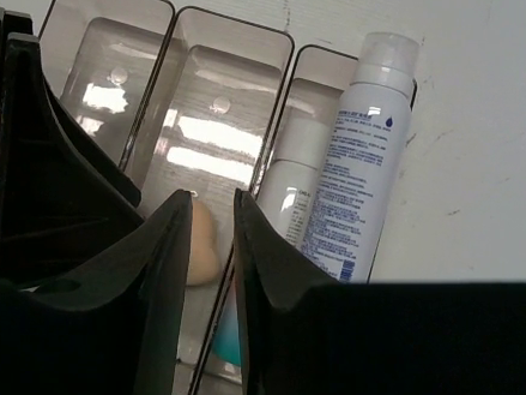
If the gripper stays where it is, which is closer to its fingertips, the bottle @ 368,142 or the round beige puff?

The bottle

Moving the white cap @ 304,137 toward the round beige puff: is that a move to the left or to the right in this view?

Left

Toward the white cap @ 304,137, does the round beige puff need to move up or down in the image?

Up

